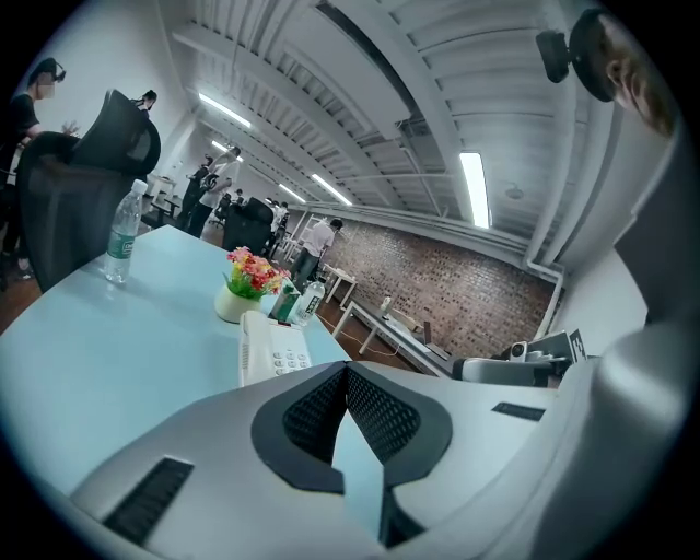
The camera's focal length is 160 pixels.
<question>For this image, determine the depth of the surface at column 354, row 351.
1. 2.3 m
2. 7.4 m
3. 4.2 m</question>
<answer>1.</answer>
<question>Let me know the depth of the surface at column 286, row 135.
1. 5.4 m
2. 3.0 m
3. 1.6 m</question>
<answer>2.</answer>
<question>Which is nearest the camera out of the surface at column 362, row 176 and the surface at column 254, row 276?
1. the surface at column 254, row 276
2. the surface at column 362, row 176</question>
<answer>1.</answer>
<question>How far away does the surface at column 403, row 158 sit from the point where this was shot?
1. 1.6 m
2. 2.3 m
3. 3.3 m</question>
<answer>2.</answer>
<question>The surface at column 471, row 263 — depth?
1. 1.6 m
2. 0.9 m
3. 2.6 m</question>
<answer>3.</answer>
